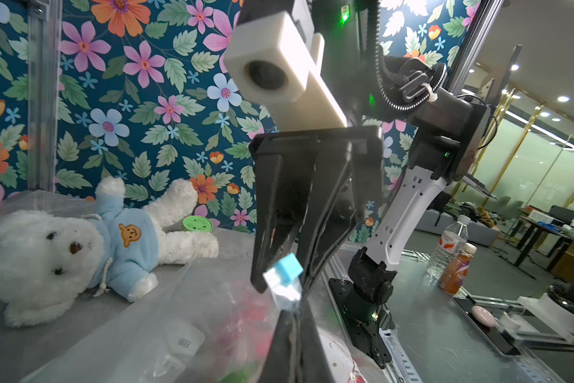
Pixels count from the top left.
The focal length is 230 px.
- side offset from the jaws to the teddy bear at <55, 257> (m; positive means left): 0.330
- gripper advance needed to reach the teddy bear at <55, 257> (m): 0.169
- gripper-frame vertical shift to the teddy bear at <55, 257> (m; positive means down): 0.139
